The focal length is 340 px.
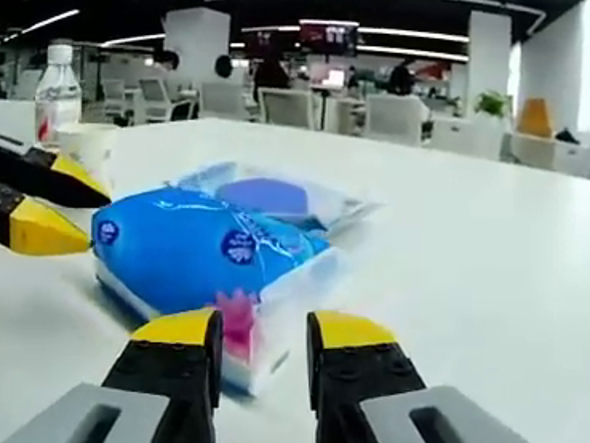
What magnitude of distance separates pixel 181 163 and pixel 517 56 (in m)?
6.127

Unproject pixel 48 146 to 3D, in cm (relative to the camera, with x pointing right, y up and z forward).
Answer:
(-27.6, 7.4, 30.0)

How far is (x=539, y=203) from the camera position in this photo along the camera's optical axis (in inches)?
19.42

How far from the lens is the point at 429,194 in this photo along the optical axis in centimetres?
49.9

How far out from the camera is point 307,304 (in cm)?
17.6

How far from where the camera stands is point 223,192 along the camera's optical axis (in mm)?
378

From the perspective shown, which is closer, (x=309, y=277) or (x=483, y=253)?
(x=309, y=277)

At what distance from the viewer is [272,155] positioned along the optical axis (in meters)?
0.650

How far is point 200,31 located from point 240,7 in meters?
0.793

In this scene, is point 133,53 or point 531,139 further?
point 133,53

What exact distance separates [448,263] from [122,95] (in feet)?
16.921

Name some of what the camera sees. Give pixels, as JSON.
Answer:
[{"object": "clear plastic water bottle", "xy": [58, 101]}]

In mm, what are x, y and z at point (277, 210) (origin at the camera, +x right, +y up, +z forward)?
(-17, 11, 338)

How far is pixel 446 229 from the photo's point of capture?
0.368m

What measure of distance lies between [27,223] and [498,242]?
1.368ft

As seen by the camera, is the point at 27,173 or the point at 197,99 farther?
the point at 197,99

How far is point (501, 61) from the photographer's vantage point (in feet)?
14.144

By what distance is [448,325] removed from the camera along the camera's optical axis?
0.210 meters
